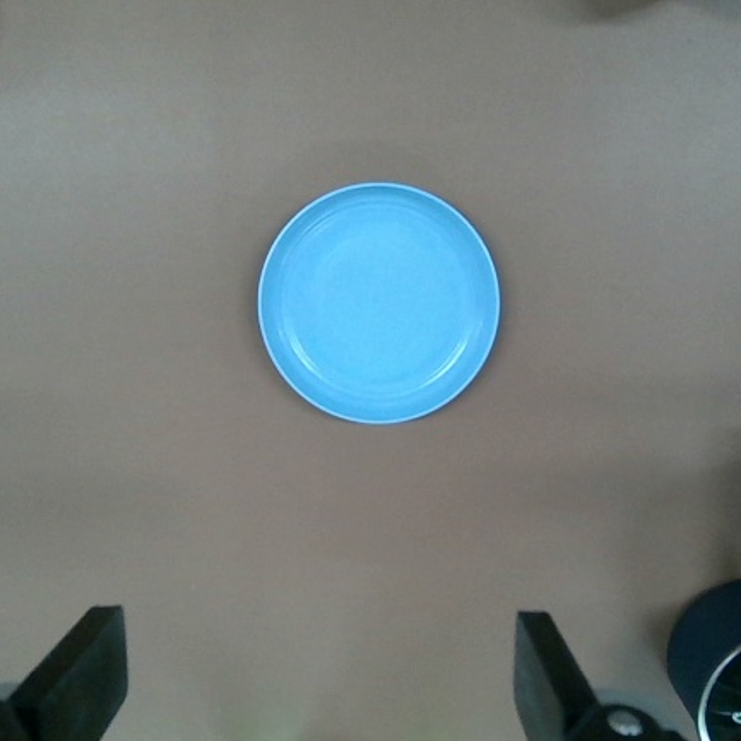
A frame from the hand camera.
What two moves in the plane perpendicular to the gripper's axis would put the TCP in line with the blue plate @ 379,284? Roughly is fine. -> Go 22 mm right and 98 mm up.
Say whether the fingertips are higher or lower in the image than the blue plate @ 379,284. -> The fingertips are lower in the image.
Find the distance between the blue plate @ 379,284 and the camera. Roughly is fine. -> 554 mm, roughly.
